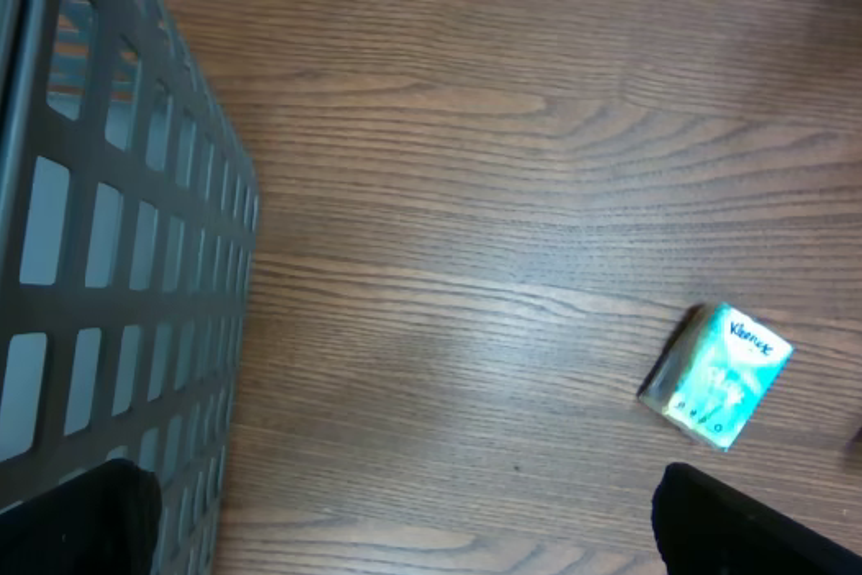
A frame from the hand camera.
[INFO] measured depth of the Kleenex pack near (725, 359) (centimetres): 30.6
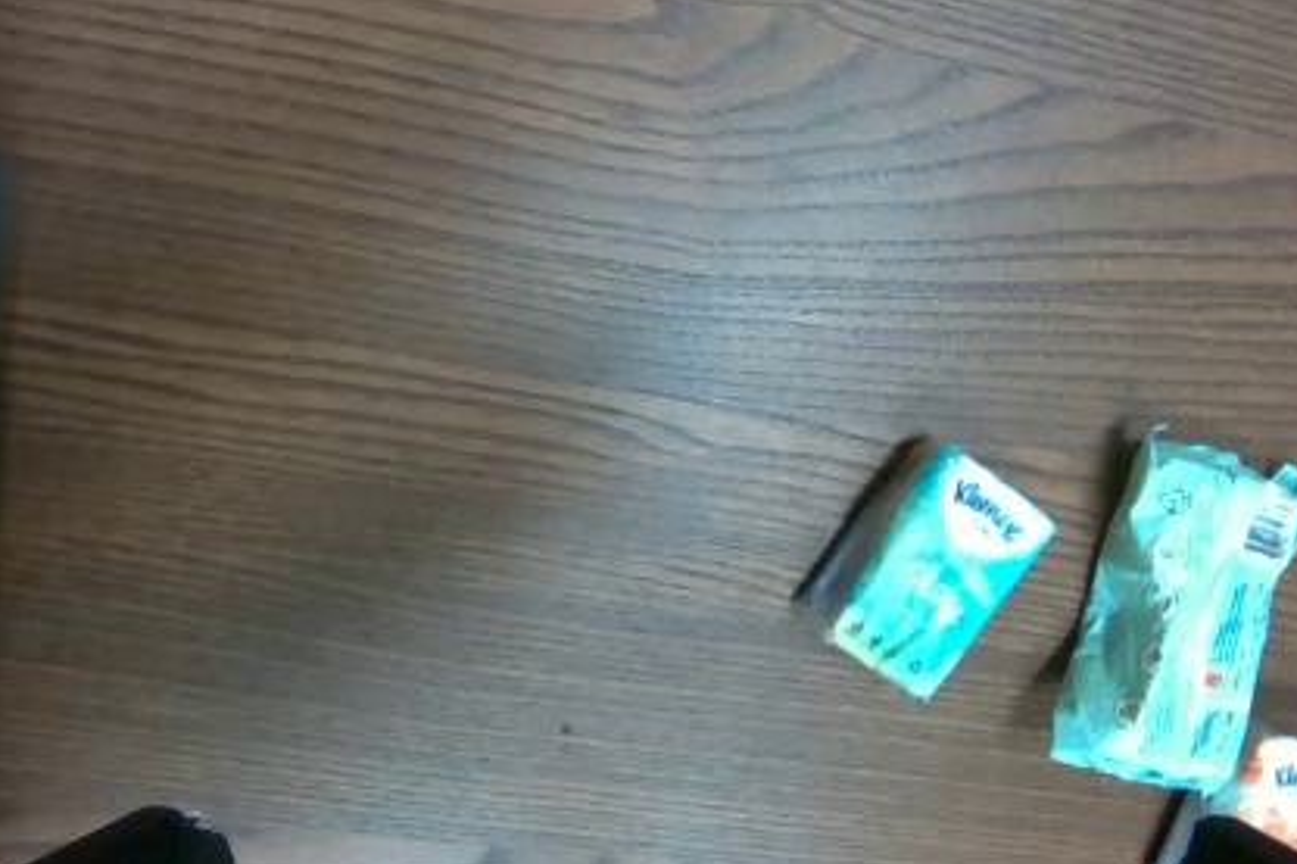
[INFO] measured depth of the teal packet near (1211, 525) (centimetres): 34.3
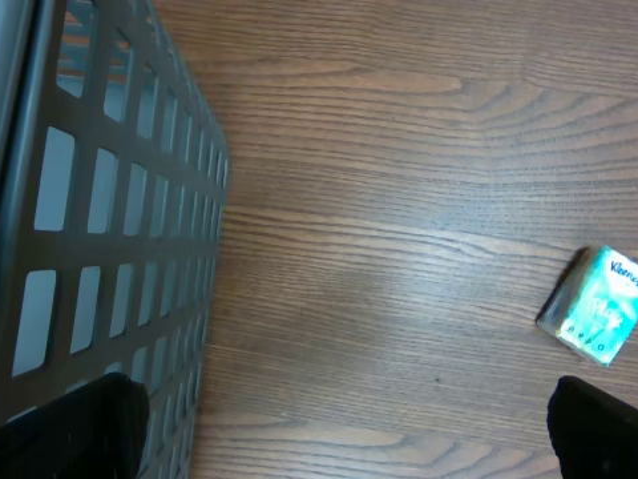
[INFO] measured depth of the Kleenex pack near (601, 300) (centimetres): 30.6
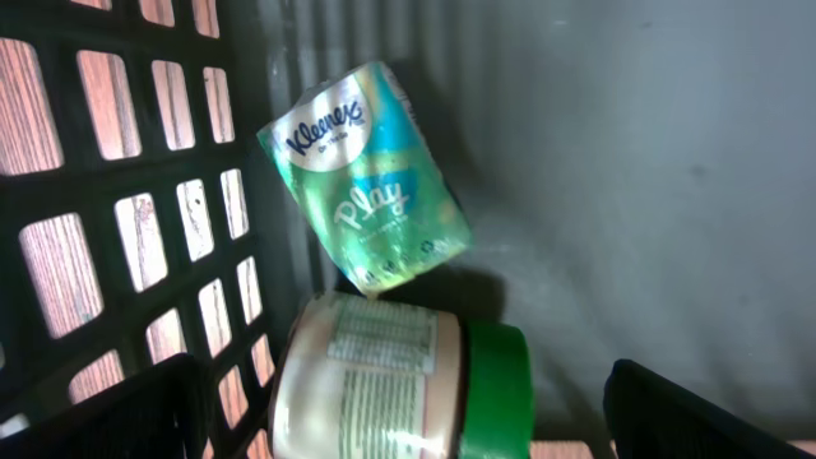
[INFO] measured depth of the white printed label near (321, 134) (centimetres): 14.4
